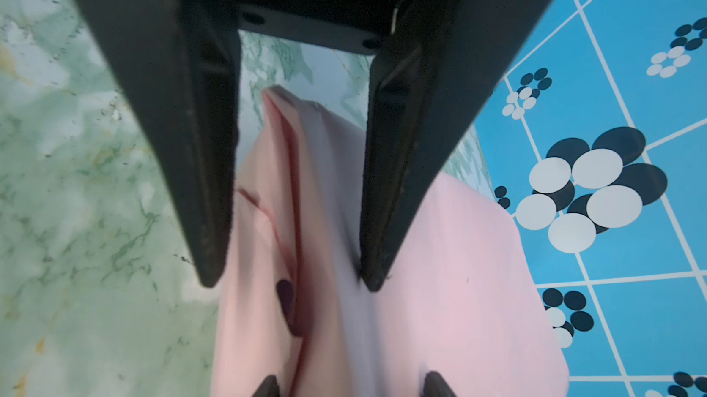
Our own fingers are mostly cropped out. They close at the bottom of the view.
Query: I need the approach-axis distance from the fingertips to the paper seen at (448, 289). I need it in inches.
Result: Close to 1.8 inches.
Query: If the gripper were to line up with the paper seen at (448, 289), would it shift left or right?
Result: Looks like right.
